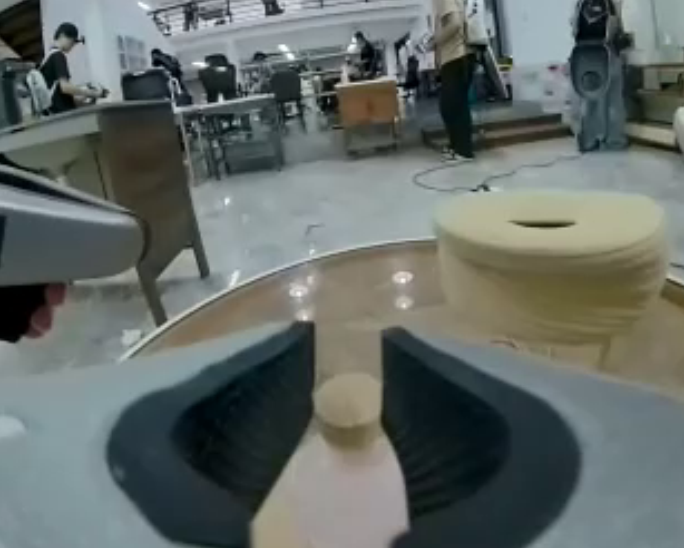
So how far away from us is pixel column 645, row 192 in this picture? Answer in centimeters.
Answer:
Approximately 144.7 cm
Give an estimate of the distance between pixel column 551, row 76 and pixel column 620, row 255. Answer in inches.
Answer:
Approximately 162.1 in
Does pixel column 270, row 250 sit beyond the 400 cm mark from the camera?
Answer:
No
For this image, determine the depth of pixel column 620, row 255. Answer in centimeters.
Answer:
Approximately 20.2 cm
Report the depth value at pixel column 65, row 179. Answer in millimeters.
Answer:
Approximately 992 mm
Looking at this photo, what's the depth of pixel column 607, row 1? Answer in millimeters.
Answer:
Approximately 1596 mm
